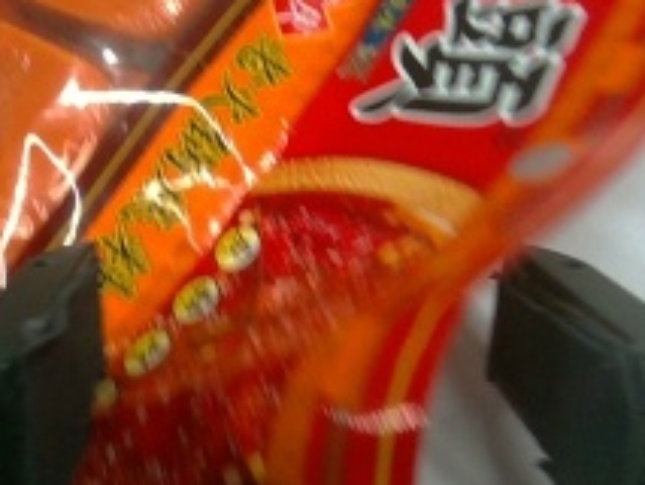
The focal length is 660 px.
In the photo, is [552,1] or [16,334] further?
[552,1]

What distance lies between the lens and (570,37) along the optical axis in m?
0.108

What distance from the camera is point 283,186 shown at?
0.116 m

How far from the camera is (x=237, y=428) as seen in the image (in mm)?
75

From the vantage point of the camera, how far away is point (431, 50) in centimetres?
12.1

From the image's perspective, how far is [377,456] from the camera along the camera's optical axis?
0.216ft

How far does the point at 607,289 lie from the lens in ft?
0.279

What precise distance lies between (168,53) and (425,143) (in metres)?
0.054

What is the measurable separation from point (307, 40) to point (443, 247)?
0.182ft

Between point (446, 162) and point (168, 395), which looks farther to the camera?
point (446, 162)

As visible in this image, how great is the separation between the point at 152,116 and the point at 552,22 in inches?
2.78

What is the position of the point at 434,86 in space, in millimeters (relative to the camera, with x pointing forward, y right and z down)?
(115, 19, -26)

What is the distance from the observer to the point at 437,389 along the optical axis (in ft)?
0.381

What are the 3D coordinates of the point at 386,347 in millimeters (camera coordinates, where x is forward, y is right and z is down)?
(70, 6, 11)

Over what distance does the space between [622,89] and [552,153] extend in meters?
0.013

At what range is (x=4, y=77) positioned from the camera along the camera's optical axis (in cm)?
12.4

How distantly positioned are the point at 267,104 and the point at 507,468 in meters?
0.075

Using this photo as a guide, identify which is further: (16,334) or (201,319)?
(201,319)

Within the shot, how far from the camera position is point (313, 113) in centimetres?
12.2

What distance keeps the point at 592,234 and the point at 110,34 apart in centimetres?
9.9

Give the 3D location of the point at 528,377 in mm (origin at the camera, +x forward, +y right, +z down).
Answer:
(88, 26, 17)
